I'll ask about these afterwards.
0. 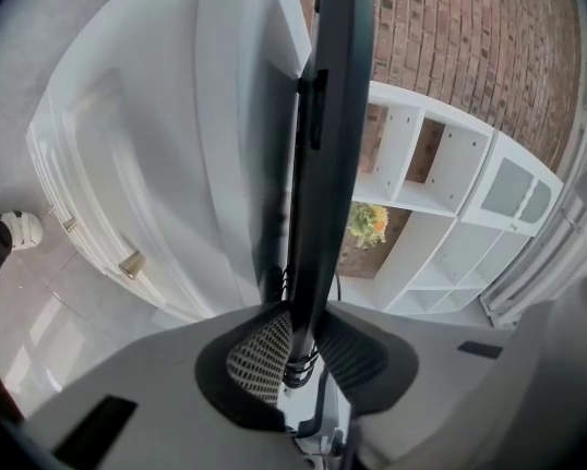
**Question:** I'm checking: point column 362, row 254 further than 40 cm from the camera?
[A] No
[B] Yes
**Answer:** B

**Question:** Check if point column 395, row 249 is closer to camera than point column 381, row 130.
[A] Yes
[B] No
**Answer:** B

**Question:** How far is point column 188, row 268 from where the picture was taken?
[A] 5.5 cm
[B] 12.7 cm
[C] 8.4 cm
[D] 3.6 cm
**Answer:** B

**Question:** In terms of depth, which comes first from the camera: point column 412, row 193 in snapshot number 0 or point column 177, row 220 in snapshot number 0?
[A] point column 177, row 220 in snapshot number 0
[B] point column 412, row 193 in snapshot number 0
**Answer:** A

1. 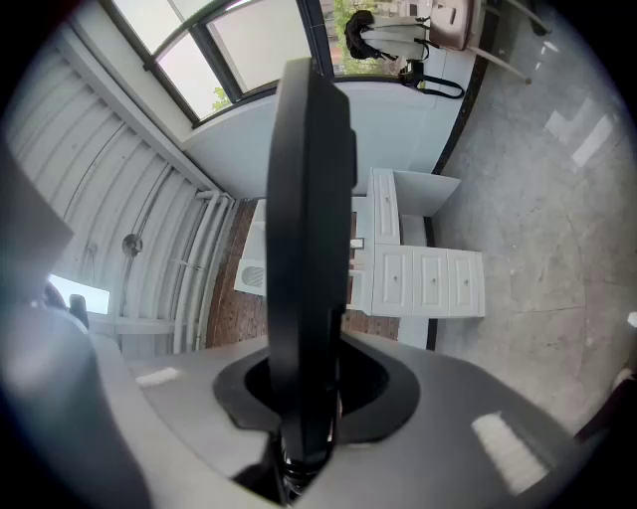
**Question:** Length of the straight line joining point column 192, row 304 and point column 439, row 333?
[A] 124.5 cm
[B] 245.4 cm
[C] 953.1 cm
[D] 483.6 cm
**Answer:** B

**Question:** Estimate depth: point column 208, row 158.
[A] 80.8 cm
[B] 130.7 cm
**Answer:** B

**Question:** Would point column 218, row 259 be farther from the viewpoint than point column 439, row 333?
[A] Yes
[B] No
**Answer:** A

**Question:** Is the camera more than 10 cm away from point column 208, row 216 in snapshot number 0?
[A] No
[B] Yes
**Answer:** A

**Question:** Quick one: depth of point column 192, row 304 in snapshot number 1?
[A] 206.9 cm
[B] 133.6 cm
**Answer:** B

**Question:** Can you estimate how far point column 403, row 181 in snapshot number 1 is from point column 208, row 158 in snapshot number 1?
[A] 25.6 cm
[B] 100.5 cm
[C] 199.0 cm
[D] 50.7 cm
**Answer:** C

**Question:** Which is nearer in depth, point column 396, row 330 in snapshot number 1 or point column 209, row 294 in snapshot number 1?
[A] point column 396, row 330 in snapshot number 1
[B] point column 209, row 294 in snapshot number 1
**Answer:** A

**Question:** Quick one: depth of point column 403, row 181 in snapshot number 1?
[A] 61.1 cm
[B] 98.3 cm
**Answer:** B

